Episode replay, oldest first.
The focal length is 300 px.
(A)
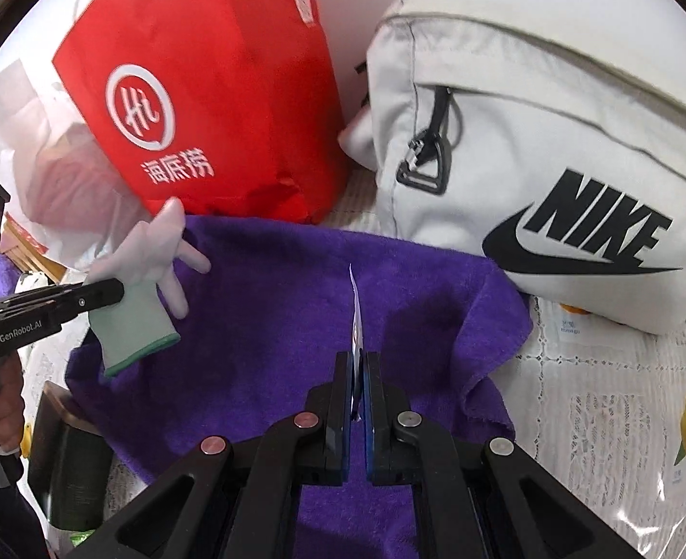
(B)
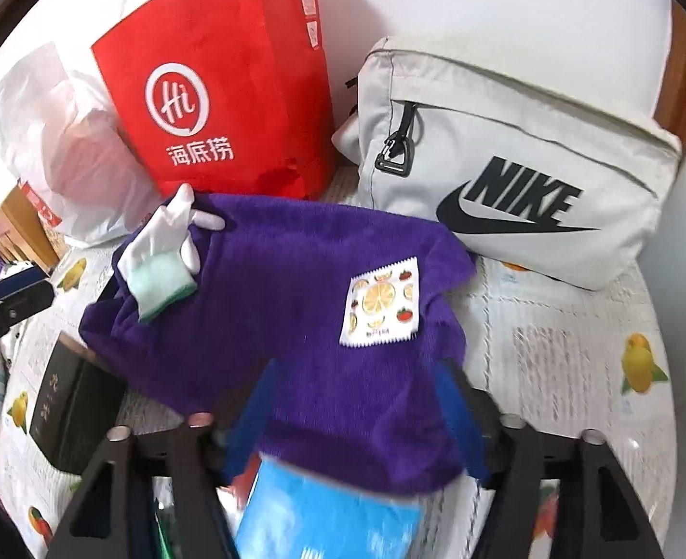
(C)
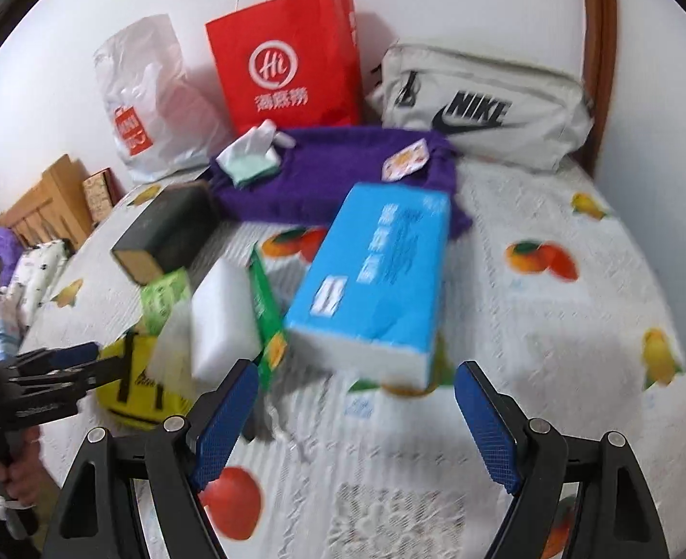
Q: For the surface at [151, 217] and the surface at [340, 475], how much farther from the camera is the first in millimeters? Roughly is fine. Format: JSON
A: {"result_mm": 122}
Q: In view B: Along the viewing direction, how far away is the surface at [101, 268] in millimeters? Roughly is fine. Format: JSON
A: {"result_mm": 323}
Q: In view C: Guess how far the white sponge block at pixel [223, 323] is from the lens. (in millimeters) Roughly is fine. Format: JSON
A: {"result_mm": 176}
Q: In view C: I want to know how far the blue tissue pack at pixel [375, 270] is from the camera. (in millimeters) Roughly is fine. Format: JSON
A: {"result_mm": 186}
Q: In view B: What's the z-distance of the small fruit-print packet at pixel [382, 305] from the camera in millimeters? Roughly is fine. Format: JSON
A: {"result_mm": 219}
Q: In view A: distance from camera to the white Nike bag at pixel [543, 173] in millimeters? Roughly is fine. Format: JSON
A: {"result_mm": 120}
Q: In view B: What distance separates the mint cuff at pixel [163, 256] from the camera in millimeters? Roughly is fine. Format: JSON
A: {"result_mm": 267}
